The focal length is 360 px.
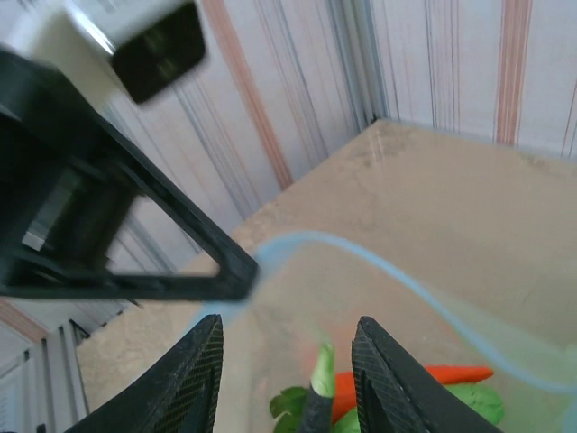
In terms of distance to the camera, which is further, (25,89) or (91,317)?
(91,317)

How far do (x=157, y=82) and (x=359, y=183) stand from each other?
19.78 inches

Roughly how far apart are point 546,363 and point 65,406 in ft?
1.874

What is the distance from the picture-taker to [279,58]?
64.8cm

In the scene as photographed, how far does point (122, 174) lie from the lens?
13.5 cm

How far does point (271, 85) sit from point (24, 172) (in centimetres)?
59.4

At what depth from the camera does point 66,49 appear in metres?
0.140

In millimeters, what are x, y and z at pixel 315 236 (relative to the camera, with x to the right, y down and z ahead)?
(45, 35, 559)

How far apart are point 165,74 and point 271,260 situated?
0.419 metres

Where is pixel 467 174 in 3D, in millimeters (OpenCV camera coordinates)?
(283, -62, 551)

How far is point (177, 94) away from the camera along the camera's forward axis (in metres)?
0.573

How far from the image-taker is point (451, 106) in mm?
648

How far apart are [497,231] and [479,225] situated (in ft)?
0.074

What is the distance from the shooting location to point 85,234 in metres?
0.132

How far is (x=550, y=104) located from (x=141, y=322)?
2.268 ft

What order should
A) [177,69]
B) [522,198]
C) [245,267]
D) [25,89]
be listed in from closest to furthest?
[25,89], [245,267], [177,69], [522,198]

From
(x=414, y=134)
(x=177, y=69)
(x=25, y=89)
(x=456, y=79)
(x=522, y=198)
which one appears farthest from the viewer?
(x=414, y=134)

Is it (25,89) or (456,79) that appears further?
(456,79)

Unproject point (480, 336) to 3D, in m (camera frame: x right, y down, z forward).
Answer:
(0.201, 0.126, 0.366)

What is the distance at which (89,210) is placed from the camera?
5.20 inches

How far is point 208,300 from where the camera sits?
12.9 centimetres

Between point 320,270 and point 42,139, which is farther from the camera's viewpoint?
point 320,270

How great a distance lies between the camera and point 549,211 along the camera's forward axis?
17.78 inches
